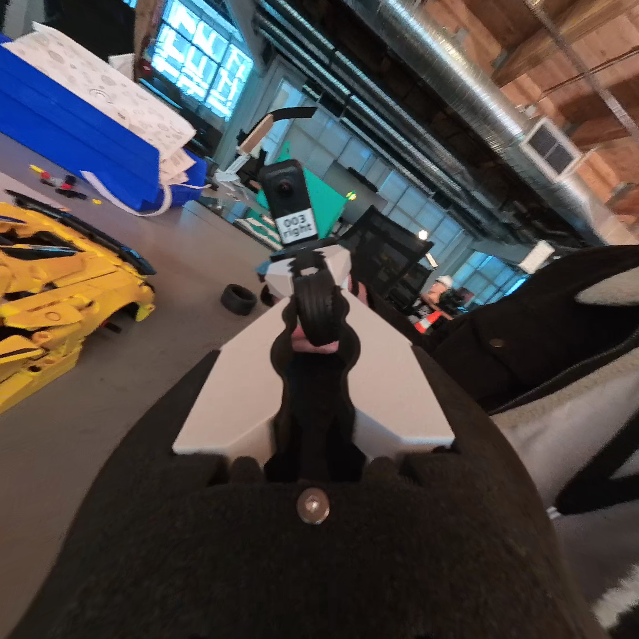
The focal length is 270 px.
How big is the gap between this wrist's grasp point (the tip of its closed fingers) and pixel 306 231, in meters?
0.17

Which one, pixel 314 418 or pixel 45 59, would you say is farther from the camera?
pixel 45 59

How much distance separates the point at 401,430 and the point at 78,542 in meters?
0.07

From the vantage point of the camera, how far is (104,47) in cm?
101.2

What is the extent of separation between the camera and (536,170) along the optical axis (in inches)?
125.30

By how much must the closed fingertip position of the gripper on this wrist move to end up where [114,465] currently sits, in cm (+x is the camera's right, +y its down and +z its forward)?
(-4.6, 4.7, -9.3)

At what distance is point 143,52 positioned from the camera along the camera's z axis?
10.105 ft

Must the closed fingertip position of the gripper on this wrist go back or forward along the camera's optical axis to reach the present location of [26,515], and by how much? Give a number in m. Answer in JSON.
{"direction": "back", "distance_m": 0.038}

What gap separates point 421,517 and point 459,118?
19.023 feet

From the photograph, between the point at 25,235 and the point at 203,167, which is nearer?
the point at 25,235

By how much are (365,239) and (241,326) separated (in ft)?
3.83

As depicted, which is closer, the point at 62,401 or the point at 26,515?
the point at 26,515

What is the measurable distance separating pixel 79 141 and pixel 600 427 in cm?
68.6

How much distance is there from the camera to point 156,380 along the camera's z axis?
0.20 metres

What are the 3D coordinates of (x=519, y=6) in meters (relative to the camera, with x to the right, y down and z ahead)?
(1.962, -3.078, 2.636)

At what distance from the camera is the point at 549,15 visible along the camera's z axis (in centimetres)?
254.6

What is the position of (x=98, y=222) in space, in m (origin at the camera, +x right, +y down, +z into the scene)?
(-0.276, -0.122, 0.335)

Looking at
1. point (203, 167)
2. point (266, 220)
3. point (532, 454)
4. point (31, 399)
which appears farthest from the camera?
point (266, 220)

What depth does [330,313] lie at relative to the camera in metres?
0.14

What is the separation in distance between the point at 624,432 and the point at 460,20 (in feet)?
15.35

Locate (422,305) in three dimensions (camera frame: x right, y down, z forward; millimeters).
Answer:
(1434, -198, 3745)

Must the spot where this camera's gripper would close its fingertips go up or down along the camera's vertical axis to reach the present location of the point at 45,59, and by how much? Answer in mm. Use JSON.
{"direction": "up", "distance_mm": 376}

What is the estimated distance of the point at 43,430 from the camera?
0.14 m

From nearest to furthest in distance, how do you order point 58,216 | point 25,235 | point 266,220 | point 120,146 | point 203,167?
point 25,235
point 58,216
point 120,146
point 203,167
point 266,220

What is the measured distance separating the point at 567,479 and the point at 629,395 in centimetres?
8.7

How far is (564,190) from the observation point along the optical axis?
3227 mm

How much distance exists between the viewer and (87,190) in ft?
1.27
